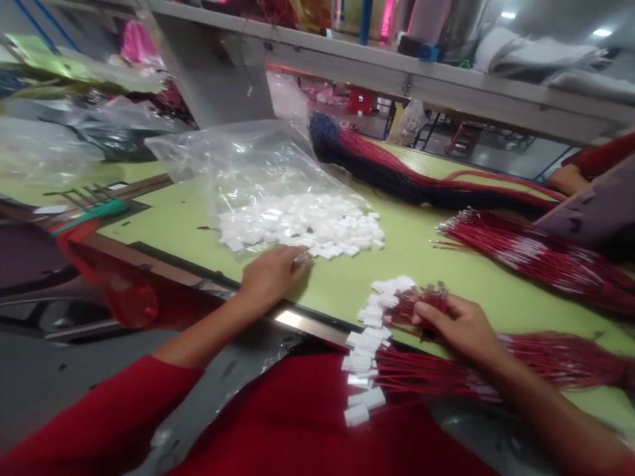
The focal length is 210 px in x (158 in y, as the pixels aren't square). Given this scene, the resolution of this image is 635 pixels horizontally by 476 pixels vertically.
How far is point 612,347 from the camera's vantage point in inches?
9.36

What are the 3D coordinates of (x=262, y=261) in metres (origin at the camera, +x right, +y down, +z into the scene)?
(-0.075, 0.047, 0.347)

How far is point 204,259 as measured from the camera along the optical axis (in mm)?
458

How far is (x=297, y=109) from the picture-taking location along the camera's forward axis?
75.3cm

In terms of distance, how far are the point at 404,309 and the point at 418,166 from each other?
27.28 inches

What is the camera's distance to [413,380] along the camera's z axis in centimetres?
25.8

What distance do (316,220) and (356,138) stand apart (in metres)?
0.67

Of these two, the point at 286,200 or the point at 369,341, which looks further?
the point at 286,200

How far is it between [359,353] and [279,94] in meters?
0.91

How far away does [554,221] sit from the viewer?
1.211 ft

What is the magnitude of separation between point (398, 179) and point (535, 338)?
573 mm

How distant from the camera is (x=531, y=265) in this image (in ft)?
1.05

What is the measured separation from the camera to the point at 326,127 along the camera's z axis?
2.876 ft

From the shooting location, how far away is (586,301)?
277 millimetres

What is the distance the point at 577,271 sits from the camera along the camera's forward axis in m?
0.28

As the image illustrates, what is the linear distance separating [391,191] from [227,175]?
0.39 metres

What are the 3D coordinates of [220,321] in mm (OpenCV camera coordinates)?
(-111, 135, 303)

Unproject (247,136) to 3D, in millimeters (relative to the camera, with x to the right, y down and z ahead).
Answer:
(-125, -264, 470)

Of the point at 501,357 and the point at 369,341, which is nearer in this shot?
the point at 501,357

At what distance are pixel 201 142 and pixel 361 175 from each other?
388mm

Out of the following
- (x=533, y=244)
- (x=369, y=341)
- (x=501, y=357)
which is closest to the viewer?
(x=501, y=357)

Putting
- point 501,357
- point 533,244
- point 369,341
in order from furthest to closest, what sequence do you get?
1. point 533,244
2. point 369,341
3. point 501,357
